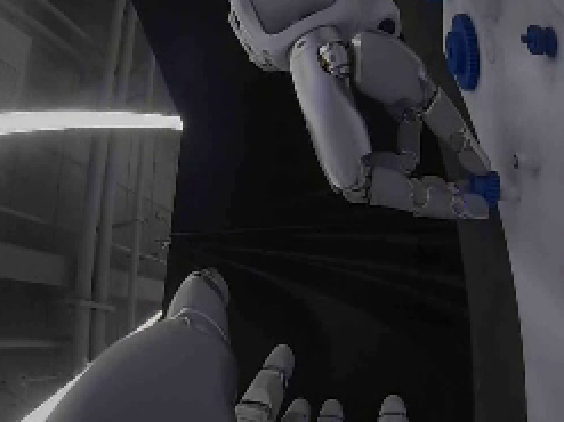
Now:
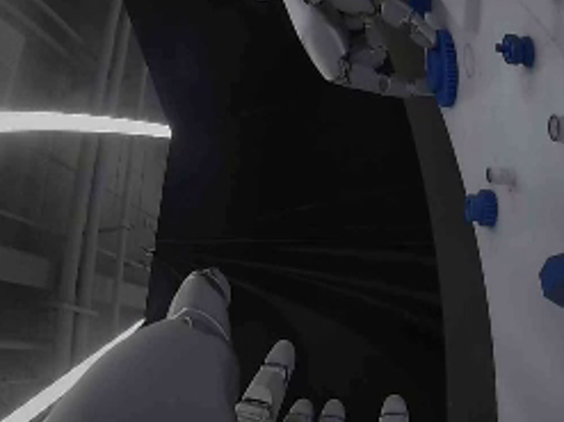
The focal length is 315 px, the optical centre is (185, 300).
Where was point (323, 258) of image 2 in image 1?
[340, 244]
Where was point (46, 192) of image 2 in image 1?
[59, 190]
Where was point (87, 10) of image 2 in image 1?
[92, 6]
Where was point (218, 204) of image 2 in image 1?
[232, 193]
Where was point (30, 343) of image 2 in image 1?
[48, 341]
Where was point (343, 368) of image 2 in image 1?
[364, 353]
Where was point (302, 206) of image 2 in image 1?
[318, 192]
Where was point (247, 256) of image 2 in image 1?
[264, 245]
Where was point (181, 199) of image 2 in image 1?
[195, 190]
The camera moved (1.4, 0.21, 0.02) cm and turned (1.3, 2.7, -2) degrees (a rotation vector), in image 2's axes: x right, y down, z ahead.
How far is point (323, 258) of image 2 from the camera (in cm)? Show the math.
Same point in image 1: (340, 244)
Lens distortion: too large to triangulate
Depth by eye ≈ 99.2 cm
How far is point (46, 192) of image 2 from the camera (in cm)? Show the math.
Same point in image 1: (59, 190)
Lens distortion: too large to triangulate
Depth by eye ≈ 219.9 cm
